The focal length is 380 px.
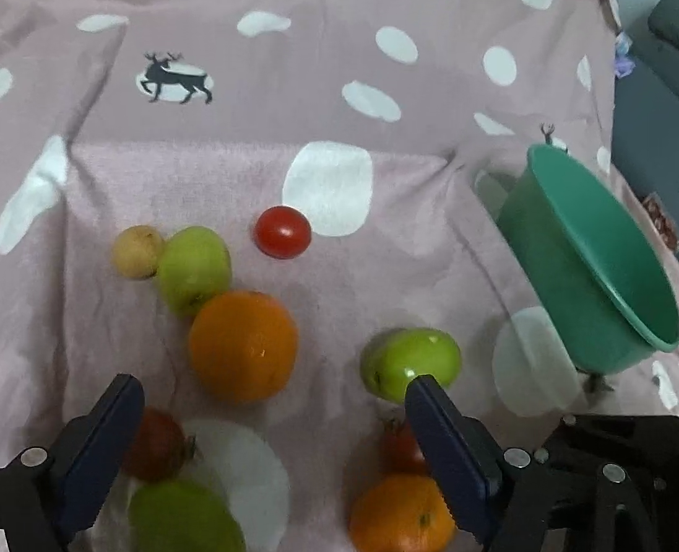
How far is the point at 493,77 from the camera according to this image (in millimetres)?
544

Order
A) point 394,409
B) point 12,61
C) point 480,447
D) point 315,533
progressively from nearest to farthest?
1. point 480,447
2. point 315,533
3. point 394,409
4. point 12,61

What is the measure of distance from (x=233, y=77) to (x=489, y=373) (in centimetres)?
31.8

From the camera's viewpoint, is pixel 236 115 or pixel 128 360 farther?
pixel 236 115

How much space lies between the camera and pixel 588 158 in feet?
1.900

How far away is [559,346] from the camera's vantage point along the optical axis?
21.4 centimetres

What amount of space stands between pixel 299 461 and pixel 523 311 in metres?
0.165

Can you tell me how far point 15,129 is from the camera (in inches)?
7.22

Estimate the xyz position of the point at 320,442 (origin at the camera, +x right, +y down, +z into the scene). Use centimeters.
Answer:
(-0.6, 7.6, 16.2)

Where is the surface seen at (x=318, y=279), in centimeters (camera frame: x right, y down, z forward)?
(-1.2, 0.2, 21.6)

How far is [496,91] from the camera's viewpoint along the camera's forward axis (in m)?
0.547

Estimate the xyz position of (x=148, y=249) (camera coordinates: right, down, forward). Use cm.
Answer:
(-8.8, -1.2, 16.0)

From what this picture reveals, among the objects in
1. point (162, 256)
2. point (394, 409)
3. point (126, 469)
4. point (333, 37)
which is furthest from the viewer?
point (333, 37)

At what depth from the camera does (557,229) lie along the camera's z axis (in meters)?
0.212

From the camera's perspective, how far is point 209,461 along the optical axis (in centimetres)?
13.8

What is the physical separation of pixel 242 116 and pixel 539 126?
535 millimetres

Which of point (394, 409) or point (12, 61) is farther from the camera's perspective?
point (12, 61)

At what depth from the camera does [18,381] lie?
0.096 meters

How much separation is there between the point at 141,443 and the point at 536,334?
224 mm

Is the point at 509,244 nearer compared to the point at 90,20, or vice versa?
the point at 509,244

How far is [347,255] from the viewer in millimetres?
235

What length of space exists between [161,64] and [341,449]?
1.128 ft

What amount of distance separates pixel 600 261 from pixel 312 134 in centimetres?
32.4
